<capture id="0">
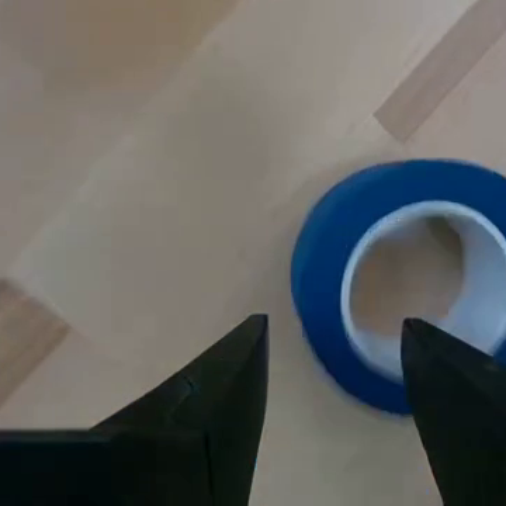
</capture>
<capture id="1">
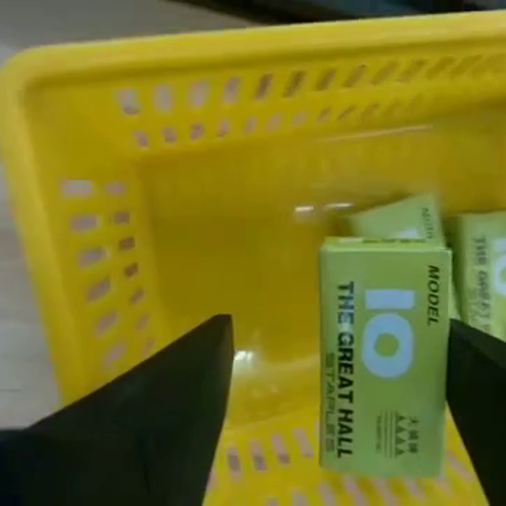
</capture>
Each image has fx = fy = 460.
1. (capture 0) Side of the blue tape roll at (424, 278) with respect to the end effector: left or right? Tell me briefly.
Right for the blue tape roll at (424, 278).
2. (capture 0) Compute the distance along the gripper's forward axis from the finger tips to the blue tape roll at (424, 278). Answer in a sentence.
It's 34 millimetres.
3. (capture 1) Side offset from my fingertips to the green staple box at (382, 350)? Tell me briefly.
Around 8 millimetres right.
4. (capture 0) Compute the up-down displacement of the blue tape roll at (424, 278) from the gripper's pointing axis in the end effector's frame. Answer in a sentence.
Offset is 1 millimetre up.
